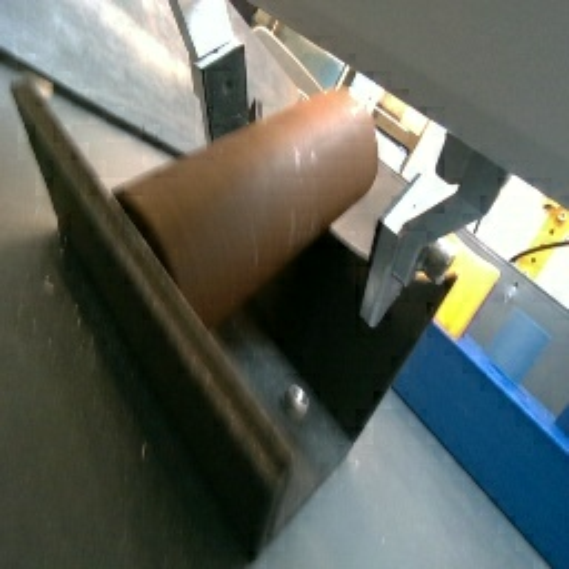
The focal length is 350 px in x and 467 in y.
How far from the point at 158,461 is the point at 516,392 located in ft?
1.04

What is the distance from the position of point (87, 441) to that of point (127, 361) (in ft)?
0.09

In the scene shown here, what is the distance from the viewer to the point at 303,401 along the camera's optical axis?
13.3 centimetres

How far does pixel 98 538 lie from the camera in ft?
0.23

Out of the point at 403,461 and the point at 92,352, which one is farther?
the point at 403,461

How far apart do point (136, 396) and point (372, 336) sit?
93mm

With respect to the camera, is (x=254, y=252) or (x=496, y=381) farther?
(x=496, y=381)

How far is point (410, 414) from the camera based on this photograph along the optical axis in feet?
0.82

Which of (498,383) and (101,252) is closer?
(101,252)

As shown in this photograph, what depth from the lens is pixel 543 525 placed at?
0.718 ft

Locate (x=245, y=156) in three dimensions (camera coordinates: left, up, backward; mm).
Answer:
(10, 29, -105)

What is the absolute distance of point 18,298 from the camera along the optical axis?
0.10m

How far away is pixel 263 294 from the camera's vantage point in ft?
0.57

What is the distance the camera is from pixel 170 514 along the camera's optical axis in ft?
0.27

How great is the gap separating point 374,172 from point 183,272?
0.09 metres

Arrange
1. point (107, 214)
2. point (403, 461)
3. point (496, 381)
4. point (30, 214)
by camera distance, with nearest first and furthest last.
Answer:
1. point (107, 214)
2. point (30, 214)
3. point (403, 461)
4. point (496, 381)

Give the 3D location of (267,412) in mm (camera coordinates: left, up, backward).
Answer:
(4, -35, -126)

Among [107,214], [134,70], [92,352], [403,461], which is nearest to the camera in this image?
[107,214]

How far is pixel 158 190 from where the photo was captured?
0.09 metres

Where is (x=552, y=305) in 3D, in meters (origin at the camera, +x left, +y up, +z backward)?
(-0.379, -0.022, -0.475)

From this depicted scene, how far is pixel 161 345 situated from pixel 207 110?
3.76 inches

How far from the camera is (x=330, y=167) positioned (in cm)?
12.3

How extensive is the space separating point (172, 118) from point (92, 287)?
0.873 ft
